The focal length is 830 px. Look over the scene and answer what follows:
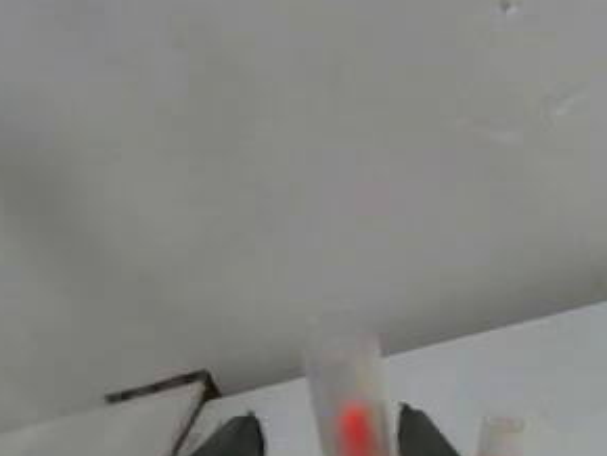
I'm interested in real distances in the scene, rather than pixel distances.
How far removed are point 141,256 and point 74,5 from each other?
16.1 centimetres

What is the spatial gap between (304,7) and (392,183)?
0.363 ft

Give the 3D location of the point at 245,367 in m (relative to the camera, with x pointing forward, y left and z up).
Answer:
(0.581, 0.040, -0.098)

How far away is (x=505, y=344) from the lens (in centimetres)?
47.0

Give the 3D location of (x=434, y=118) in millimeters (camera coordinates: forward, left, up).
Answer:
(472, -74, 61)

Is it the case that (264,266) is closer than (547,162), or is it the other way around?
(547,162)

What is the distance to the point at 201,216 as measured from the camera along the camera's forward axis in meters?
0.533

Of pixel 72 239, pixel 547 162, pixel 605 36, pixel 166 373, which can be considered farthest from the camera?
pixel 166 373

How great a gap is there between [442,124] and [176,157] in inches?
6.41

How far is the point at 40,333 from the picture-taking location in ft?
1.993

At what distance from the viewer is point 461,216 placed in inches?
19.44

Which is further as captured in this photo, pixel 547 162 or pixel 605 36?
pixel 547 162

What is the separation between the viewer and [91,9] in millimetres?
488

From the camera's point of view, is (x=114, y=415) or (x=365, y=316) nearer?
(x=365, y=316)

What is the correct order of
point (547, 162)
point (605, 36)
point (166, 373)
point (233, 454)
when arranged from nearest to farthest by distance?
point (233, 454)
point (605, 36)
point (547, 162)
point (166, 373)

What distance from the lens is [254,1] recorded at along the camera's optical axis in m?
0.465

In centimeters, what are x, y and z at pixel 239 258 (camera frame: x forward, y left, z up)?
(54.2, 4.1, -2.0)

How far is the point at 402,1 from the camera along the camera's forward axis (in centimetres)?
44.7

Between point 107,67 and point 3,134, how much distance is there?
8.9 cm

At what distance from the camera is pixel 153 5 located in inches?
18.85

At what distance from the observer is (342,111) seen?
18.96 inches

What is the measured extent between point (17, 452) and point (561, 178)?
439 mm

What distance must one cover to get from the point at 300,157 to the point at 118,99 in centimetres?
11.3
